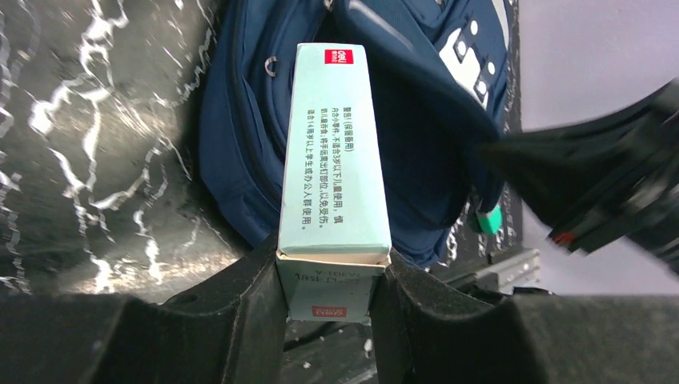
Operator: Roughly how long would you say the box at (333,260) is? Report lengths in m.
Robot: About 0.119 meters.
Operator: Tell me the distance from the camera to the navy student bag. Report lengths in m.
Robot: I'd say 0.348 meters.
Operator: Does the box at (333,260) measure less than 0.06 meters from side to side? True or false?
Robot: True
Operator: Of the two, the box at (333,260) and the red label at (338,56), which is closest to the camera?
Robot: Should be the box.
